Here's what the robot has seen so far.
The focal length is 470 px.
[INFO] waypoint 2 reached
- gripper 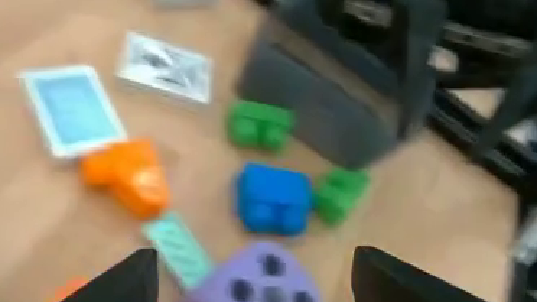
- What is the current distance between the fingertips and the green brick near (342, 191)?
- 378 millimeters
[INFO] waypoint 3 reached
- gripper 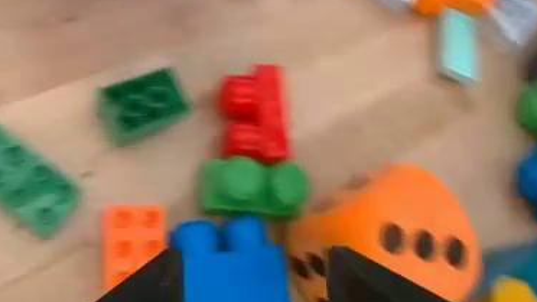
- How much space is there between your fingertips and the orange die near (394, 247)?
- 161 millimeters
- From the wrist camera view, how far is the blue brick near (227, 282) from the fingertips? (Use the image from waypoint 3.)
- 148 millimeters
